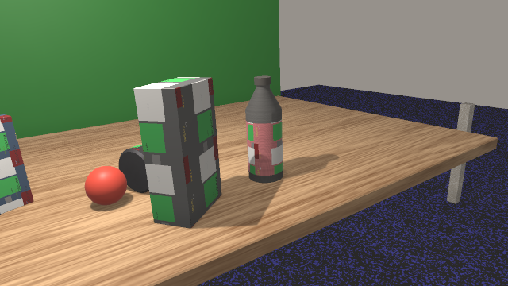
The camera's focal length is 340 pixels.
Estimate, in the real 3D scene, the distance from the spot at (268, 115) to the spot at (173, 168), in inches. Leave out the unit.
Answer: 8.1
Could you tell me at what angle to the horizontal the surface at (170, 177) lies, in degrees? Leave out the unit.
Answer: 90
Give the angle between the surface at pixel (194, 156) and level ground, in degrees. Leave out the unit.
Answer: 90
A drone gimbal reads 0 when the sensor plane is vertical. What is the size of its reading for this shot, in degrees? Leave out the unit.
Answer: 18
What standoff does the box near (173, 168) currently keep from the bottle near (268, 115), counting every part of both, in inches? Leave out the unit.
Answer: 3.1
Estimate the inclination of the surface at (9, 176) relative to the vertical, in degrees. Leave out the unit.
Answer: 0
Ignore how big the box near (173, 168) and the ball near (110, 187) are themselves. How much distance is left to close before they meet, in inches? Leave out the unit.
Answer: 3.3
